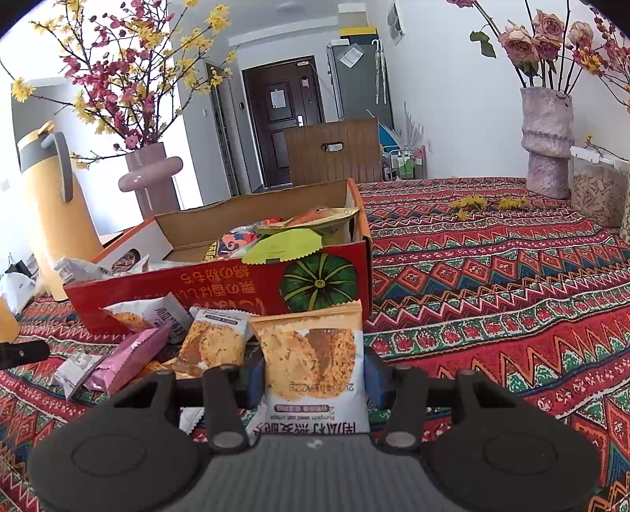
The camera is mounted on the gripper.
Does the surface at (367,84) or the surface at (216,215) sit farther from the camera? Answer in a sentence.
I think the surface at (367,84).
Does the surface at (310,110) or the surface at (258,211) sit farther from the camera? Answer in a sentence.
I think the surface at (310,110).
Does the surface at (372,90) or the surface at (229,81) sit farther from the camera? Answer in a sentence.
I think the surface at (229,81).
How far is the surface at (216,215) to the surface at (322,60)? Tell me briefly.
About 4.46 m, straight-line.
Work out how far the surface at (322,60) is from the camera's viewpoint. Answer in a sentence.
That's 3.77 m.
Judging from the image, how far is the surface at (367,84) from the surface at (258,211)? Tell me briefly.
approx 2.85 m
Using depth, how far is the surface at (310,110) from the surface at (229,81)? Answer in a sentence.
I get 1.38 m.
